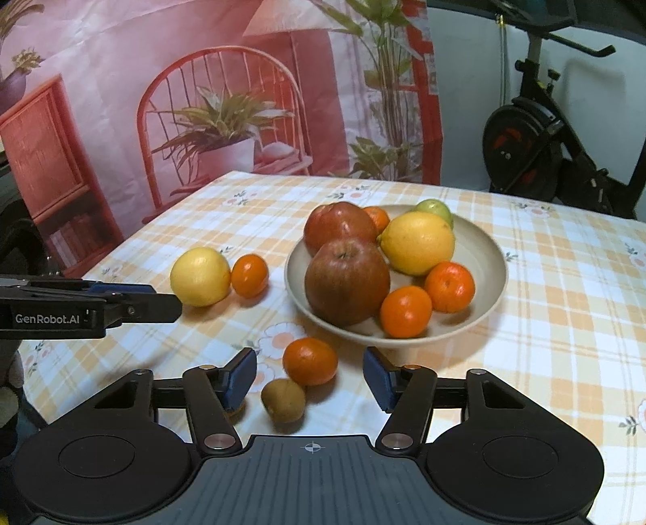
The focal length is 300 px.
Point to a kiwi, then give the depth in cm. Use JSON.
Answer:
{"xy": [283, 400], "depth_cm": 16.7}

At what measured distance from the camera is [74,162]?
484 mm

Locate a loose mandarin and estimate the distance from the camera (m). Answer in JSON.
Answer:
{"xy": [310, 360], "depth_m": 0.180}

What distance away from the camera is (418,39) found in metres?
0.656

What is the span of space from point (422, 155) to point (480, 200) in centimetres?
62.4

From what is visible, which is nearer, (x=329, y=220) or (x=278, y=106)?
(x=329, y=220)

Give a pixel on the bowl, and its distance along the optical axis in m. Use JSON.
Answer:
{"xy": [491, 259], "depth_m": 0.236}

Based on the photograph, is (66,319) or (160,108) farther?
(160,108)

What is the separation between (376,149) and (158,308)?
2.709ft

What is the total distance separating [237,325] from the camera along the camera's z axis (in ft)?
0.841

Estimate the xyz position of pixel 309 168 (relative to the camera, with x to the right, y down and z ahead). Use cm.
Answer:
(0.0, -31.0, 77.8)

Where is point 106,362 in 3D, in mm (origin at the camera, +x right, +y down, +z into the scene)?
(-202, 80, 243)

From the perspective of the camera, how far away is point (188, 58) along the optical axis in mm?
489

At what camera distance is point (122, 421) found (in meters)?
0.056

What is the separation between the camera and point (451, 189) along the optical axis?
40.5cm

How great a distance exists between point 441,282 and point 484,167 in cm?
151.8

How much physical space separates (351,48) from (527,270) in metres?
0.730

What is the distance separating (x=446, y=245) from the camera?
8.67 inches

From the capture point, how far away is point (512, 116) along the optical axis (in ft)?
2.953

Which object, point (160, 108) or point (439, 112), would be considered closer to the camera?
point (160, 108)
